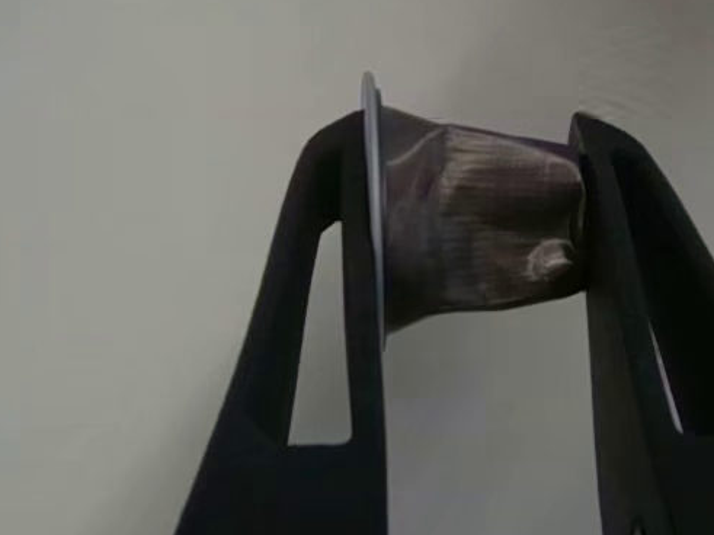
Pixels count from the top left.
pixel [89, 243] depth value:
0.204 m
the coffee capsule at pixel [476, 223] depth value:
0.108 m
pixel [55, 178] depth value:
0.203 m
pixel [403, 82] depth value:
0.201 m
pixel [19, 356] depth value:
0.205 m
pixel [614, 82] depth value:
0.201 m
